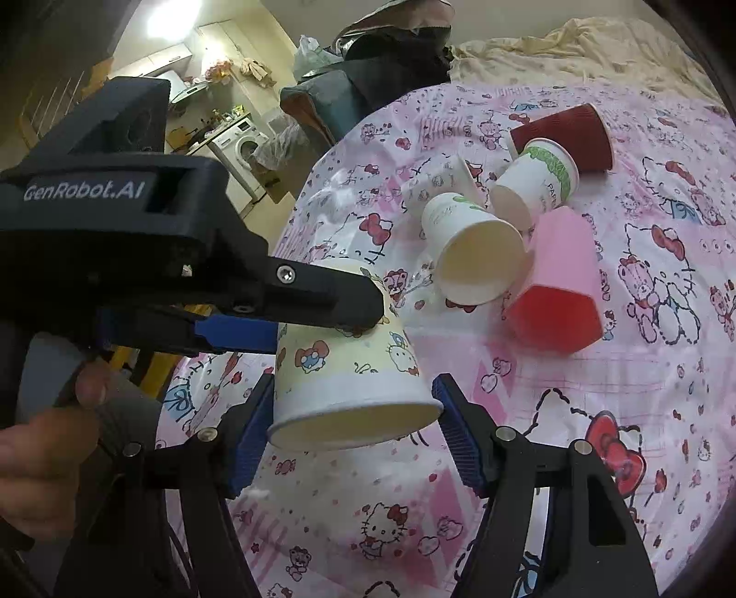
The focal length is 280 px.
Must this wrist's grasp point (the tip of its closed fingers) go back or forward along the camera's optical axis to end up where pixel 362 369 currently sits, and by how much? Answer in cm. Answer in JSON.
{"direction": "back", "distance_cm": 4.4}

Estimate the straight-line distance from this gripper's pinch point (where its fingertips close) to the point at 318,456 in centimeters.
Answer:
8.1

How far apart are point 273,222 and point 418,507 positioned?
2.091 metres

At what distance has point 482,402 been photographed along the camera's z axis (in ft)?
0.531

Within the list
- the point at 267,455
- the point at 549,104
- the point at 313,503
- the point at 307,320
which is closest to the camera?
the point at 307,320

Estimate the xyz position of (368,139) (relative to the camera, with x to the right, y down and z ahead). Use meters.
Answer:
(0.022, -0.292, 0.434)

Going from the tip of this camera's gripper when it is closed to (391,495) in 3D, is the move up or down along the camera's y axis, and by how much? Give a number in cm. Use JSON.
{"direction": "down", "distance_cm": 7.2}

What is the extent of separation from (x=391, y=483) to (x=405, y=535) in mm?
35

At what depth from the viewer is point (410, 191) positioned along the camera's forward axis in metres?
0.254

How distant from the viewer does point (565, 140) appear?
200 mm

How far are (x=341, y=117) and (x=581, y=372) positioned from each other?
22.40 inches

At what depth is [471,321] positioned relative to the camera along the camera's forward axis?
0.201m

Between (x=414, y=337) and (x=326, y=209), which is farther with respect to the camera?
(x=326, y=209)

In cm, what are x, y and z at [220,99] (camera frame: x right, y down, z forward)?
(-145.4, -221.8, 217.8)

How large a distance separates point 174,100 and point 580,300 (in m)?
3.004

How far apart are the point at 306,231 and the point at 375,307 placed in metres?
0.329

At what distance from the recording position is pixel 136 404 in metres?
0.225

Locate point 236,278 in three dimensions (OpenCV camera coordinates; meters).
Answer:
(-0.030, -0.007, 0.066)

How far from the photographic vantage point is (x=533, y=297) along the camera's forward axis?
0.452 ft

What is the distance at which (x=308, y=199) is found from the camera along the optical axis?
1.461 ft

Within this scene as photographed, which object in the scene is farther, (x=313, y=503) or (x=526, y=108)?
(x=526, y=108)

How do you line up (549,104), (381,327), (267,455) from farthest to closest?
1. (549,104)
2. (267,455)
3. (381,327)

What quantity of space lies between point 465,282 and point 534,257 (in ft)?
0.181

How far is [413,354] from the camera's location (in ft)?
0.341

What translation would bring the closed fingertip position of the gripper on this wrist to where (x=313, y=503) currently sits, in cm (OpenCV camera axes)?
(-2.7, 8.5, 1.4)

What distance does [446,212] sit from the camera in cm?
19.5

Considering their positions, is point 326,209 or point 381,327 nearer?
point 381,327
